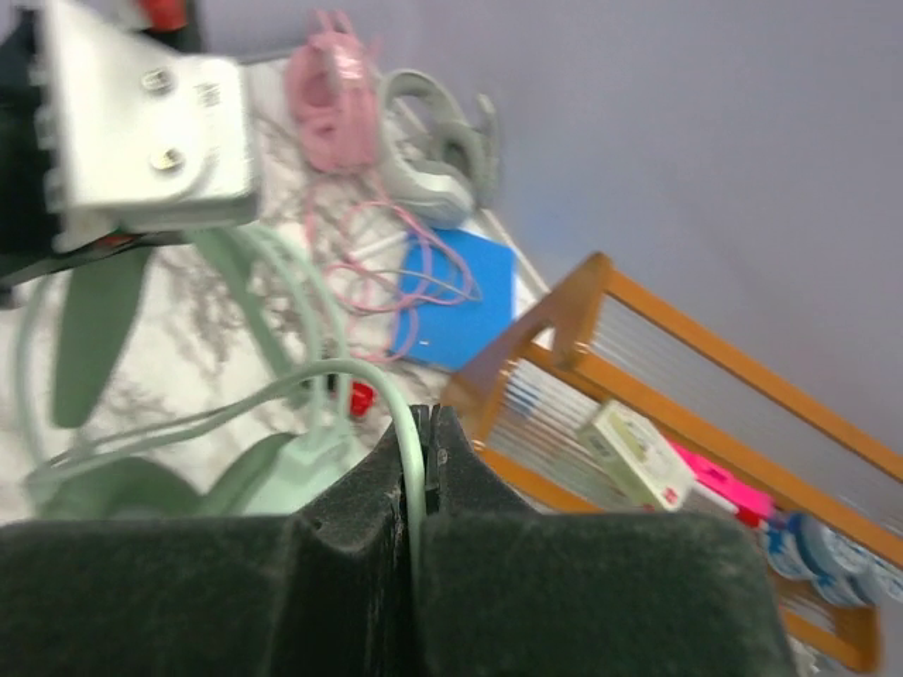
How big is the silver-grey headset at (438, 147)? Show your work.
Actual size: about 20.2 cm
Edges: (438, 82), (438, 226)
Apparent size = 226 - 82 = 144 px
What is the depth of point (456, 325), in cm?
69.7
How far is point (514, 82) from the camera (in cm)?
69.6
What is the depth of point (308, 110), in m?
0.720
